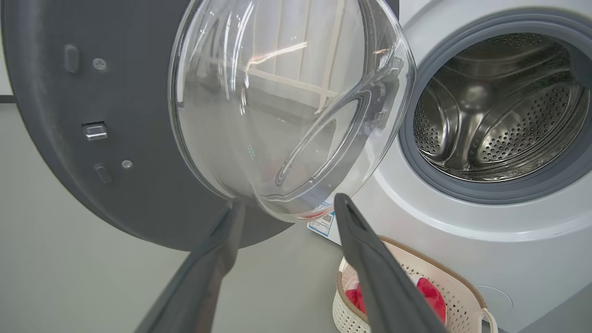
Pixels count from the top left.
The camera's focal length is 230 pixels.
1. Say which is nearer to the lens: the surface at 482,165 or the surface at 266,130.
surface at 266,130
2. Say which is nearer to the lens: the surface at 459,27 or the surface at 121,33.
surface at 121,33
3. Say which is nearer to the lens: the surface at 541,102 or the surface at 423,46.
surface at 423,46
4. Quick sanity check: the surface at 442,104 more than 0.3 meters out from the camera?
yes
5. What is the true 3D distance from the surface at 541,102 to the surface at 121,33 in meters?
0.822
